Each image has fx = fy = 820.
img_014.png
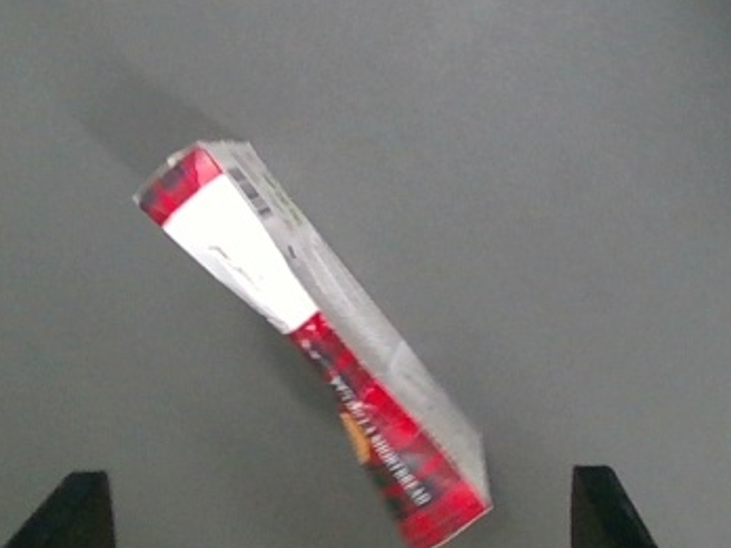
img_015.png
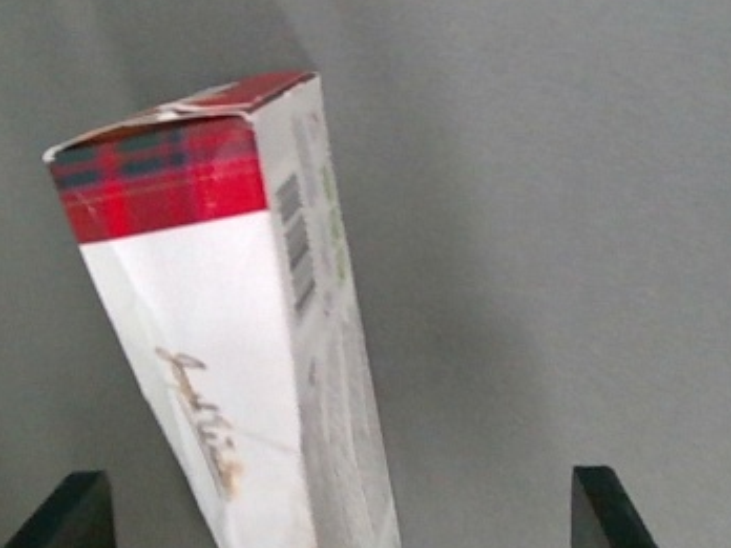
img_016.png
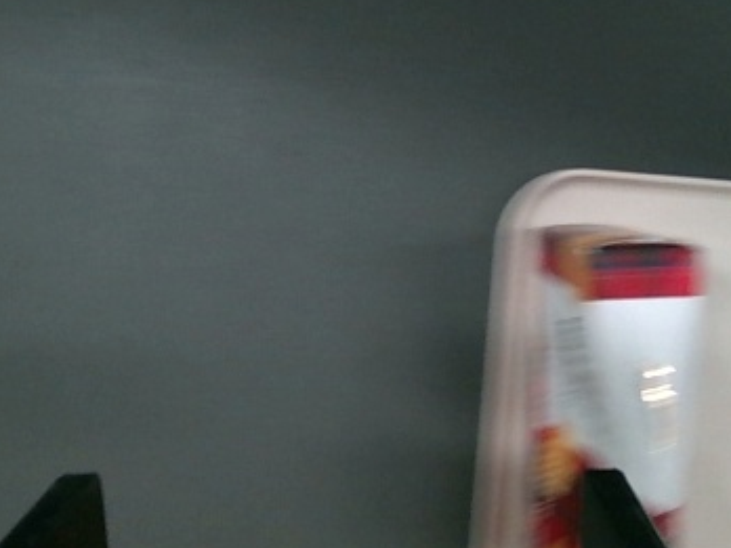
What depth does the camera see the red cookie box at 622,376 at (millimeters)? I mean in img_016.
292
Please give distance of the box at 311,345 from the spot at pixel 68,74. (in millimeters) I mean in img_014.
226
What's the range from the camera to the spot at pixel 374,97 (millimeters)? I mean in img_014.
446
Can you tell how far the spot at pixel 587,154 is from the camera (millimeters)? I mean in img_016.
372
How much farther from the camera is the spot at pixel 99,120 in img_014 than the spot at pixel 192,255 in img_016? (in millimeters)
77
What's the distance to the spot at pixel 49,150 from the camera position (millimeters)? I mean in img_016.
385
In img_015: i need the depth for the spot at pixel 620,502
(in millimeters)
132
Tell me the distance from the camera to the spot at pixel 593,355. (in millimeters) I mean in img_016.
296
